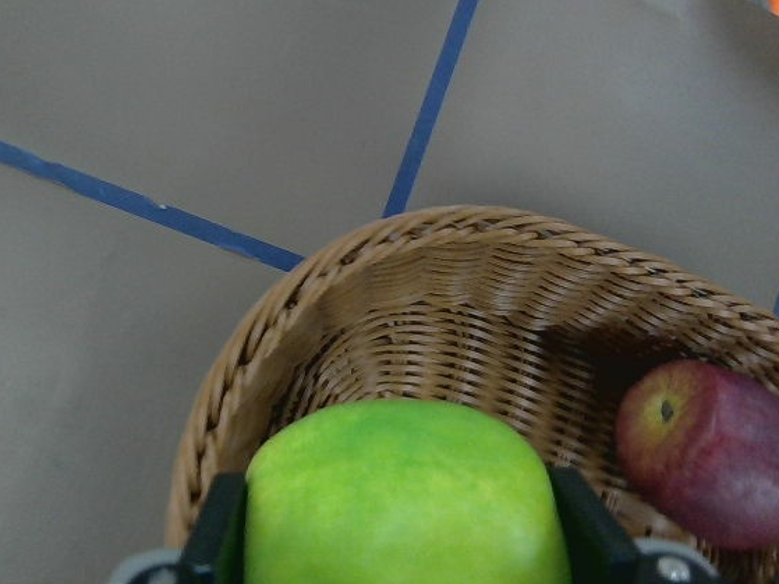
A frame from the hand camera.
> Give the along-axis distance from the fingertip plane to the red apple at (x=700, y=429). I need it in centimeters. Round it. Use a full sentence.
Ignoring sideways offset, the red apple at (x=700, y=429) is ahead of the fingertips along the gripper's pointing direction by 11 cm.
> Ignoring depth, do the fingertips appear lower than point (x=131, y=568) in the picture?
No.
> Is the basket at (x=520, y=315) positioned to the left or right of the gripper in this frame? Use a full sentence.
With respect to the fingers, the basket at (x=520, y=315) is located on the right.
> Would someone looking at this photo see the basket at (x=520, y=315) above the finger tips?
Yes.
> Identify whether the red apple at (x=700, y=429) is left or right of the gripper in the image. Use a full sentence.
Horizontally, the red apple at (x=700, y=429) is offset from the gripper to the right.
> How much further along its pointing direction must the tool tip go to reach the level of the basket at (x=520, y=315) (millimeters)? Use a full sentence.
In the pointing direction, the distance still to close between the jaws and the basket at (x=520, y=315) is 166 mm.
